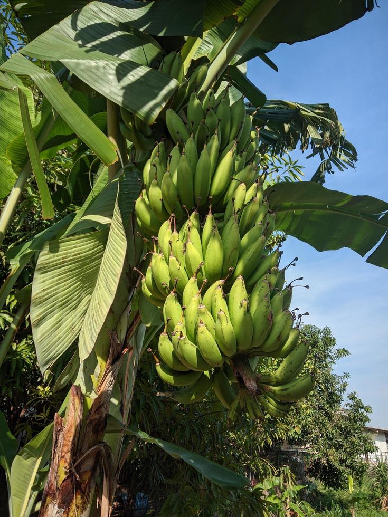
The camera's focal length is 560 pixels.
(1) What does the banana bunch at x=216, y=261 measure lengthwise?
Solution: approximately 0.79m
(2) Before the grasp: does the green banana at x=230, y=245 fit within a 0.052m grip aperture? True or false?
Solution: true
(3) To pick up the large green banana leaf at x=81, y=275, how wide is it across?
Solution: approximately 0.19m
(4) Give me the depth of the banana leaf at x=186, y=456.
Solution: approximately 1.38m
